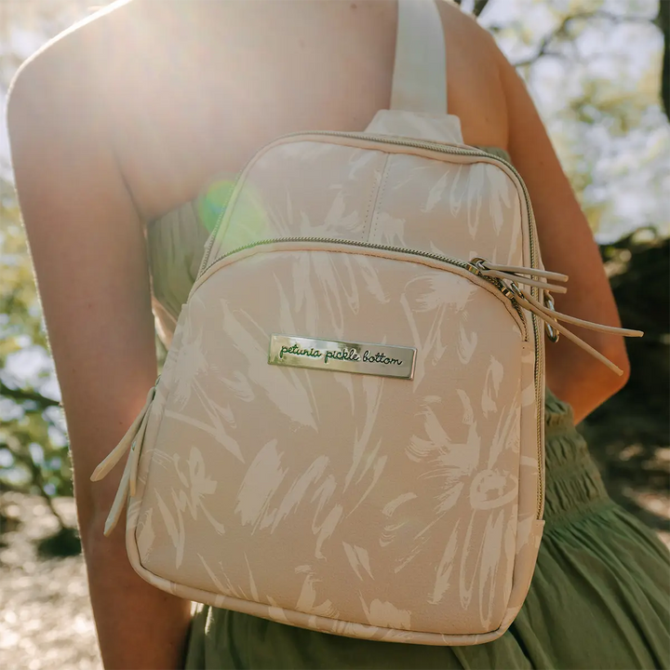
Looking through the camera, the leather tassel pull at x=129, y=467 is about 47cm away.
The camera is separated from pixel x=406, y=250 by 47cm.
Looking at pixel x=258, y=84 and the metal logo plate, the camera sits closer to the metal logo plate.
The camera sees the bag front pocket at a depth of 46cm.
